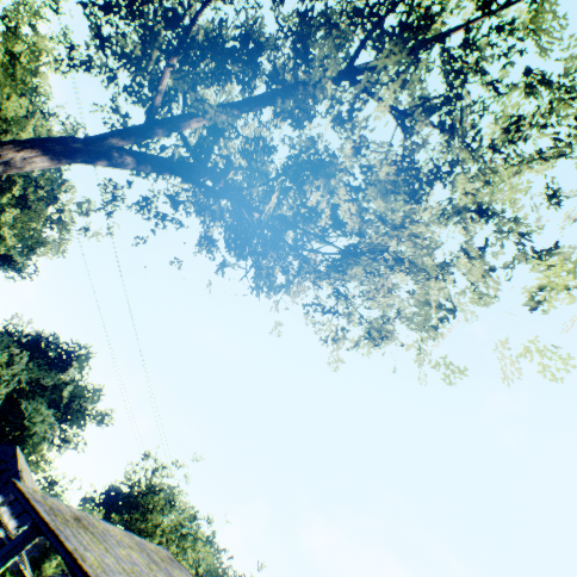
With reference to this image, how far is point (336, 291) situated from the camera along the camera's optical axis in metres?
14.0

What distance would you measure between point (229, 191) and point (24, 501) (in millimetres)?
7041

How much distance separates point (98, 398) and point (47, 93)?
6658 centimetres

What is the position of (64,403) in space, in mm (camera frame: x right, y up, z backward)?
(-42521, -21502, -69566)

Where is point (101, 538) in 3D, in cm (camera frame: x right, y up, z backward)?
(-379, -500, -762)

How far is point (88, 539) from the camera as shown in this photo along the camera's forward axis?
6956mm

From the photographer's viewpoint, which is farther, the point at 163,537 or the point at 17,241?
the point at 163,537

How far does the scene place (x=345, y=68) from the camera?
7943mm

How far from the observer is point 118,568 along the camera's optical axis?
6742 millimetres

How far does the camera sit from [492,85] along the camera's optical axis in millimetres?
5279

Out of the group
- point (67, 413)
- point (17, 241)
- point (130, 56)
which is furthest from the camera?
point (67, 413)

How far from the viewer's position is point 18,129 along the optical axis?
941 inches

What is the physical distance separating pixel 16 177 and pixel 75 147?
25130 millimetres

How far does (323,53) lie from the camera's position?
4.69 meters

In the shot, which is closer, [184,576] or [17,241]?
[184,576]

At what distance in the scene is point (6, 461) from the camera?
47167 millimetres

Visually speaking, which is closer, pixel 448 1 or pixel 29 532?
pixel 29 532

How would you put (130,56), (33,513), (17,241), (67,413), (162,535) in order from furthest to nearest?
(67,413) → (162,535) → (17,241) → (33,513) → (130,56)

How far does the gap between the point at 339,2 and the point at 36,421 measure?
68.4m

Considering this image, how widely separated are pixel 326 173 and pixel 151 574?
8622mm

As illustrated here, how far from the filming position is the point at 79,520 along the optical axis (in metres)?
7.59

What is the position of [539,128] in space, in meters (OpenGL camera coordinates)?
(5.34, 3.50, -8.59)

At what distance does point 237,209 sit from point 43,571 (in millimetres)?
85182
